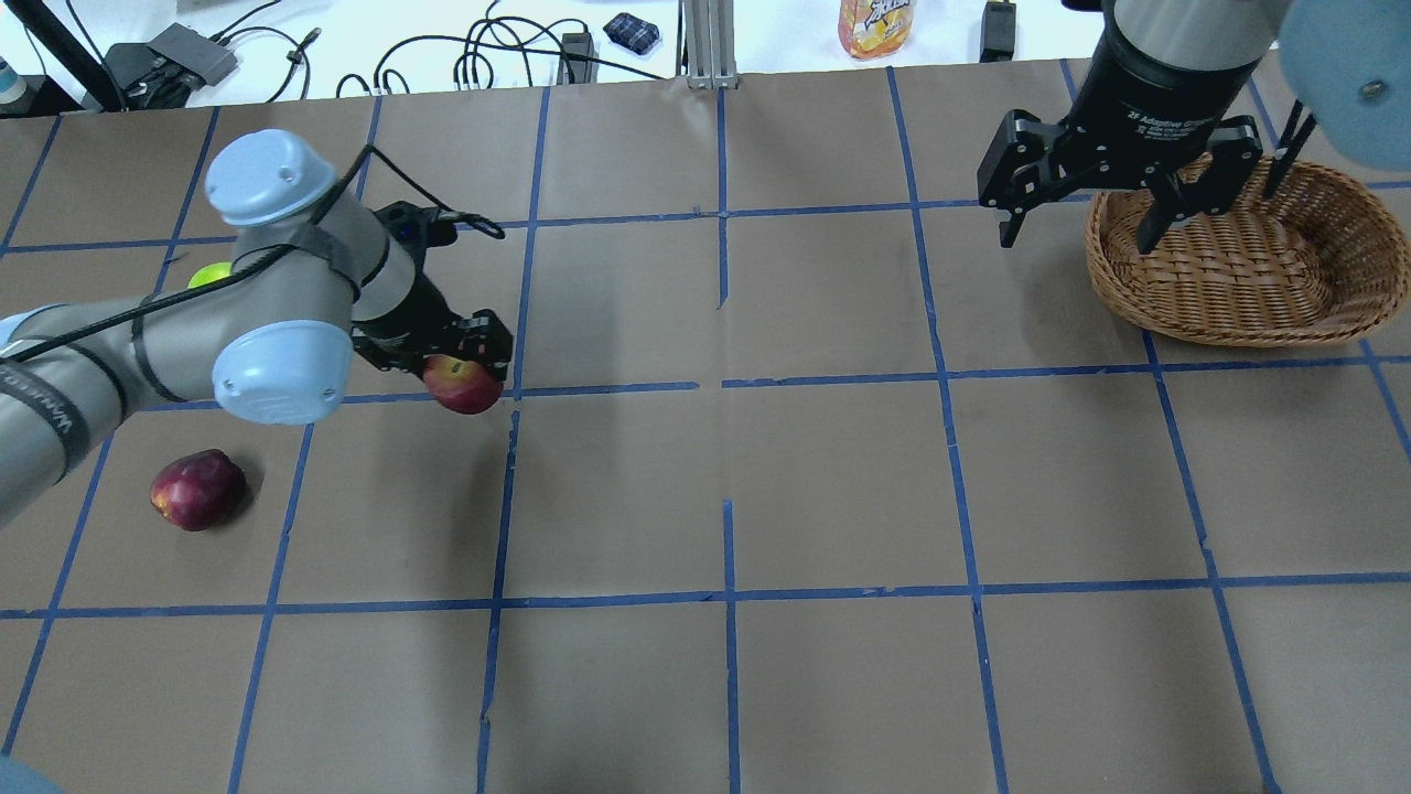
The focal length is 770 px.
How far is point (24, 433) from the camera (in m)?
0.411
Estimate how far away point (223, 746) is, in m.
0.748
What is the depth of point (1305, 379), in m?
0.846
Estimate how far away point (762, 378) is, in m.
0.884
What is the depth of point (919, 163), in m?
0.995
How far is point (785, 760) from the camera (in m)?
0.717
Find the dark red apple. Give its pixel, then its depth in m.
(200, 491), 0.795 m
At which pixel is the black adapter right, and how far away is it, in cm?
(998, 21), 116.6 cm
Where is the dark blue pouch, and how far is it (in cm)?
(638, 35), 120.4 cm
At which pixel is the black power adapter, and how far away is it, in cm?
(579, 58), 118.4 cm
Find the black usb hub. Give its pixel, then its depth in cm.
(163, 72), 122.8 cm
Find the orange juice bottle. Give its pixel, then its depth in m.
(869, 30), 1.138 m
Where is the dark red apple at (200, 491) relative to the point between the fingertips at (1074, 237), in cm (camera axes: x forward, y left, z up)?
25.4, 78.2, -20.9
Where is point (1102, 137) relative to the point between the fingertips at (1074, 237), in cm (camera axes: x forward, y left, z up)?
-11.5, 3.9, 3.2
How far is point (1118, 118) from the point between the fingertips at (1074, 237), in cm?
14.0
